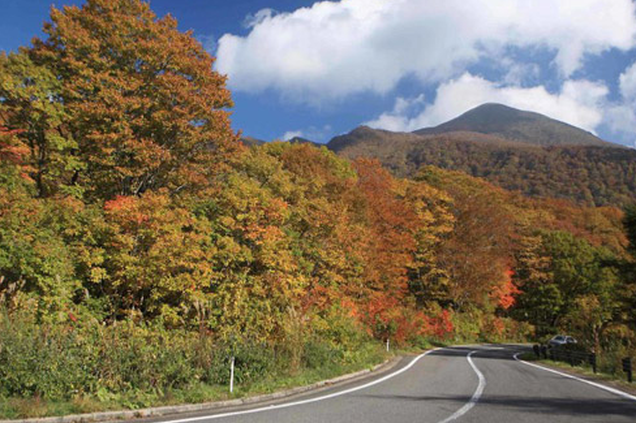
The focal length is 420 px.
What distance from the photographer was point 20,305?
10.2 m

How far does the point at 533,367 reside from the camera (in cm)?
1872

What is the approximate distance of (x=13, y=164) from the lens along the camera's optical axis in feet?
42.2

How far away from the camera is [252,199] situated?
15.1 m

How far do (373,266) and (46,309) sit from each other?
59.6 feet

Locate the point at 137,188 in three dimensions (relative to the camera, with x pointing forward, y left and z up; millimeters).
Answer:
(16818, 7170, 947)

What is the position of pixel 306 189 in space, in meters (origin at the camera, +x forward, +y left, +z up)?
(21.72, 0.56, 1.16)

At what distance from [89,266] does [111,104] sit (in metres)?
6.64

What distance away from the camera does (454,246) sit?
3864cm

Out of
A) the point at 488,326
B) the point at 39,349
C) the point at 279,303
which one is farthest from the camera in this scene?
the point at 488,326

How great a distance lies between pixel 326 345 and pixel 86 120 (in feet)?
39.1

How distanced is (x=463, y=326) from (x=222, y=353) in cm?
3608

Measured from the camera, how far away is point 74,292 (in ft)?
41.9

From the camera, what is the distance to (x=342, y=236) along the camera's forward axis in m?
18.8

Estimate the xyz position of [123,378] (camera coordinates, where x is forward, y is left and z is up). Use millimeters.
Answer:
(8278, 3722, -3178)

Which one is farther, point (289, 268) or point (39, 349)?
point (289, 268)

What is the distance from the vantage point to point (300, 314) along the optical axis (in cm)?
1405

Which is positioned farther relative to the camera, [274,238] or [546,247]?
[546,247]

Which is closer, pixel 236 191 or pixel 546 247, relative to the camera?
pixel 236 191

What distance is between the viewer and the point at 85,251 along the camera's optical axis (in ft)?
40.6

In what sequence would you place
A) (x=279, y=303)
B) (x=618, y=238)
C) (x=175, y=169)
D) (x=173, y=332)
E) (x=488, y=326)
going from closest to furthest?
(x=173, y=332) < (x=279, y=303) < (x=175, y=169) < (x=488, y=326) < (x=618, y=238)

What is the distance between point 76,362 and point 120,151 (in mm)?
10596

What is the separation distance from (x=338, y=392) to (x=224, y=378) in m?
2.64
